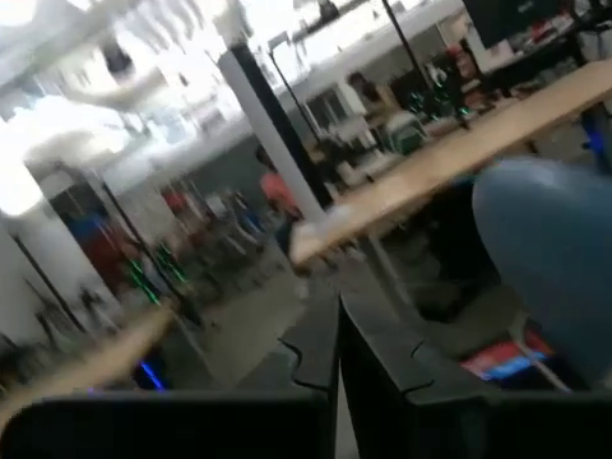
What depth would a depth sensor at the camera report for the spot at pixel <607, 23>? Use a full sentence.
Answer:
The distance from the camera to the spot at pixel <607, 23> is 2.35 meters.
What's the difference between how far the spot at pixel <119, 58> is and how far the spot at pixel <378, 154> is from the camera? Use a full sentence.
Answer:
Subtracting the depth of the spot at pixel <378, 154> from that of the spot at pixel <119, 58> gives 1.05 meters.
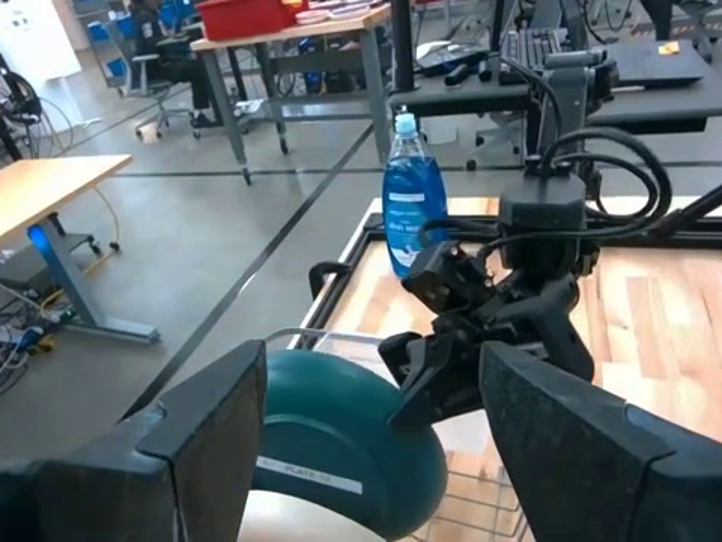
What depth would a depth sensor at the camera report for the spot at pixel <86, 306>? Use a full sentence.
Answer:
The distance from the camera to the spot at pixel <86, 306> is 2.24 meters.
What's the difference between how far the spot at pixel <643, 315> is and how far the spot at pixel <635, 386> is from the camera? Use a full sentence.
Answer:
Subtracting the depth of the spot at pixel <635, 386> from that of the spot at pixel <643, 315> gives 0.10 meters.
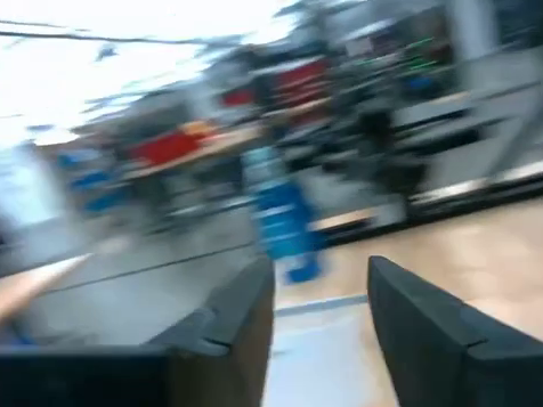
What depth would a depth sensor at the camera report for the spot at pixel <173, 49>? Use a full sentence.
Answer:
The distance from the camera to the spot at pixel <173, 49> is 2.87 meters.
What's the difference between how far the spot at pixel <277, 238> is and how far the spot at pixel <527, 373> is from the camera? Use a full sentence.
Answer:
Subtracting the depth of the spot at pixel <527, 373> from that of the spot at pixel <277, 238> gives 0.69 meters.
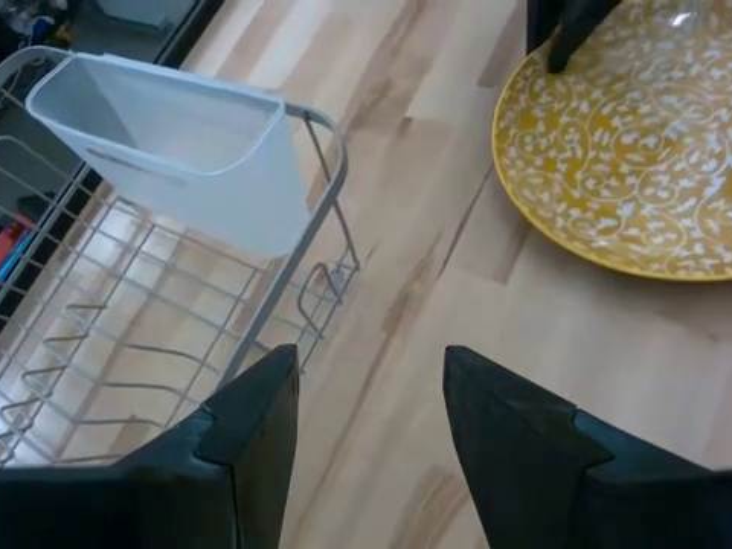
What depth would a depth sensor at the camera report for the spot at pixel <176, 215>? Use a full sentence.
Answer:
The distance from the camera to the spot at pixel <176, 215> is 0.34 meters.
What's the difference between how far the spot at pixel <368, 250> is and how far the spot at pixel <551, 343> is from the camera? Use a full sentence.
Answer:
Subtracting the depth of the spot at pixel <551, 343> from that of the spot at pixel <368, 250> gives 0.06 meters.
